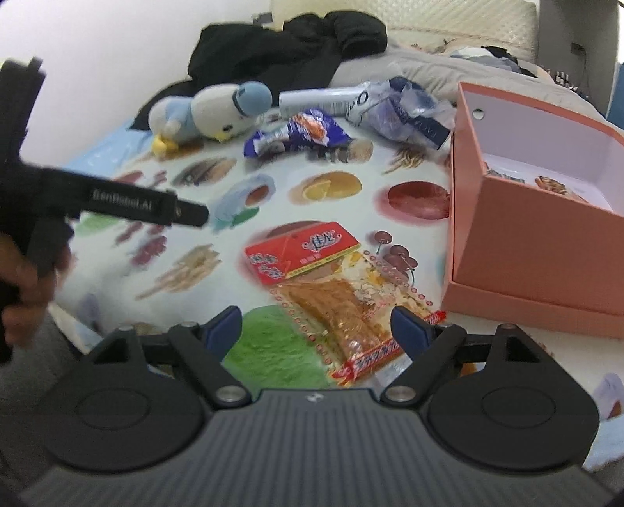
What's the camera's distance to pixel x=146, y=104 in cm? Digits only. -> 71.7
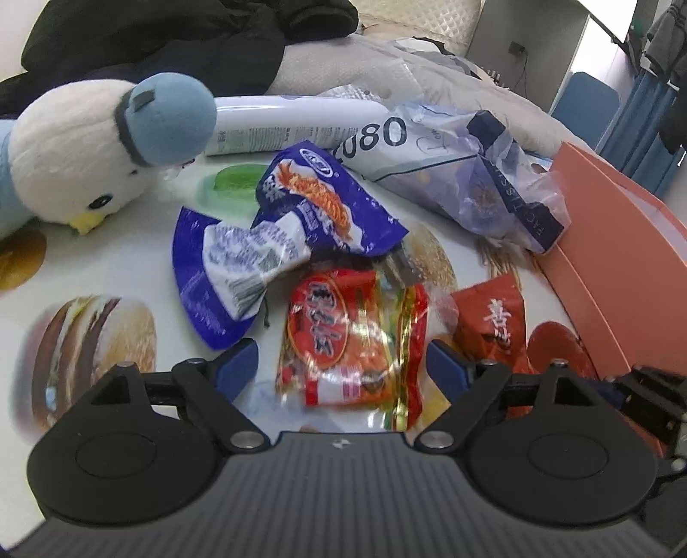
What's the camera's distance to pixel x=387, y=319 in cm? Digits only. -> 17.4
